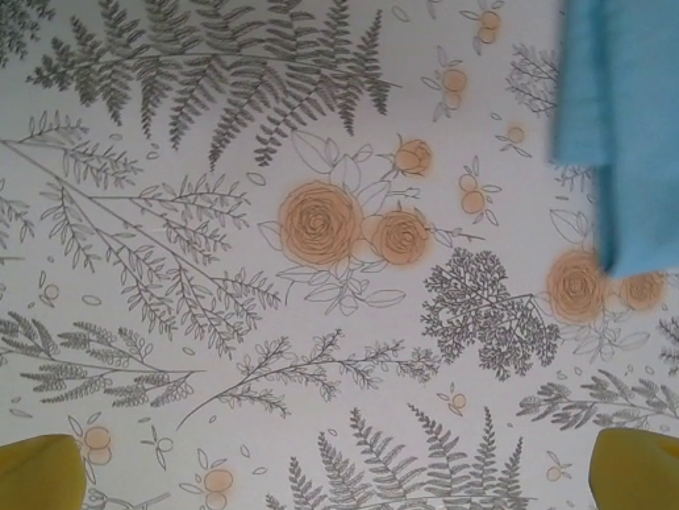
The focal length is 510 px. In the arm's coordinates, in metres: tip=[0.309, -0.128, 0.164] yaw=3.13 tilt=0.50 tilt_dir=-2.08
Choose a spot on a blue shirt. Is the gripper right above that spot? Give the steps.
Blue shirt: pixel (658, 95)
Where the gripper would land: (253, 336)
Gap right in the image ~ 0.217 m
Gap up in the image ~ 0.122 m
Image right, in the arm's axes = (cos(yaw), sin(yaw)) = (cos(3.13), sin(3.13)) = (-1.000, 0.012)
Image up, in the arm's axes = (-sin(yaw), cos(yaw)) = (-0.012, -1.000)
Move = gap right * image right + gap up * image up = 0.217 * (-1.000, 0.012) + 0.122 * (-0.012, -1.000) = (-0.218, -0.119) m
Target = tip + move = (0.309, -0.128) + (-0.218, -0.119) = (0.091, -0.247) m
Distance to move = sqrt((-0.218)**2 + (-0.119)**2) = 0.248 m
Lined up (within 0.02 m)? 0.248 >= 0.02, so no
